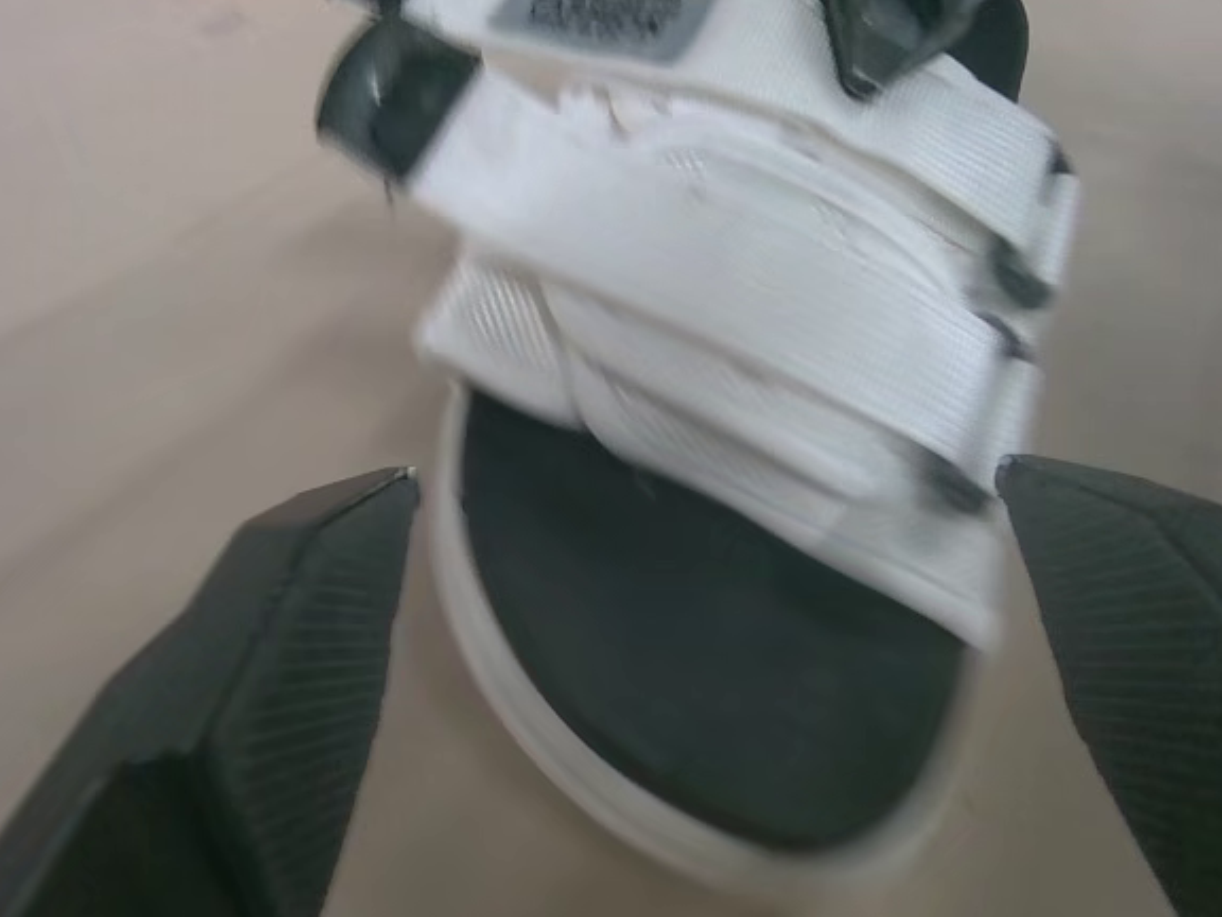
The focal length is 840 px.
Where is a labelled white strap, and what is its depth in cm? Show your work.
Location: (692, 262)
Endpoints: (440, 140), (989, 384)
Span in the image = sqrt((989 - 440)**2 + (384 - 140)**2) = 601 px
Physical span ~ 10.6 cm
Distance from the camera = focal length * physical span / span in the image = 840 * 10.6 / 601 = 14.8 cm
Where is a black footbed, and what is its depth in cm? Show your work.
Location: (754, 686)
Endpoints: (466, 527), (917, 777)
Span in the image = sqrt((917 - 466)**2 + (777 - 527)**2) = 516 px
Physical span ~ 7.1 cm
Distance from the camera = focal length * physical span / span in the image = 840 * 7.1 / 516 = 11.6 cm
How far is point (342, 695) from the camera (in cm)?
7.6
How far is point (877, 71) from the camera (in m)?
0.147
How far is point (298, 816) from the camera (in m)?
0.068
